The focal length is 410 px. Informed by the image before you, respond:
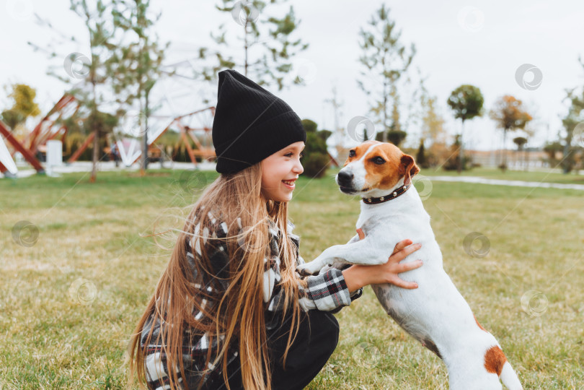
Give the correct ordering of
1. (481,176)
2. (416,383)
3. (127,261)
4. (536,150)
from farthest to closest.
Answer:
(536,150)
(481,176)
(127,261)
(416,383)

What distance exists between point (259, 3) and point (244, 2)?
3.40 m

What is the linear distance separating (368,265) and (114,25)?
42.0 feet

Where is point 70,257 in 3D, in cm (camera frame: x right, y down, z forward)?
(-260, 73, 482)

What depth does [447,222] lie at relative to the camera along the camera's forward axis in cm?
801

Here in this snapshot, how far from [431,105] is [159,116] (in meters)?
6.27

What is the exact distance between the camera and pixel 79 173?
1759cm

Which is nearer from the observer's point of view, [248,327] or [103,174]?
[248,327]

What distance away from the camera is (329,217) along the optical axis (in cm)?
781

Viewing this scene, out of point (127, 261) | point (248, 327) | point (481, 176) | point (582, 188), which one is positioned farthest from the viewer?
point (481, 176)

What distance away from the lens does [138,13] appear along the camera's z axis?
38.2 ft

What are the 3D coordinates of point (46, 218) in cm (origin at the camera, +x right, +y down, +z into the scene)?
(-435, 42, 730)

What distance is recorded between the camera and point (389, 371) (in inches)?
100

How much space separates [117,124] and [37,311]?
38.8 ft

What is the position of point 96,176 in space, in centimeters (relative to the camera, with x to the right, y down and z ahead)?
(-776, -73, 1633)

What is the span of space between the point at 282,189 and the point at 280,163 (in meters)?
0.13

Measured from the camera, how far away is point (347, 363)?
2633mm

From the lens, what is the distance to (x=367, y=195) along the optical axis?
193 centimetres

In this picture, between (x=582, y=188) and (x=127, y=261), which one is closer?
(x=127, y=261)

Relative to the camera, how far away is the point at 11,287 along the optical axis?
12.4 ft

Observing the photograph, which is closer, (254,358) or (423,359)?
(254,358)

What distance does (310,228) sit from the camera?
668 cm

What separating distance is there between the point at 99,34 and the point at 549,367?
42.5 ft
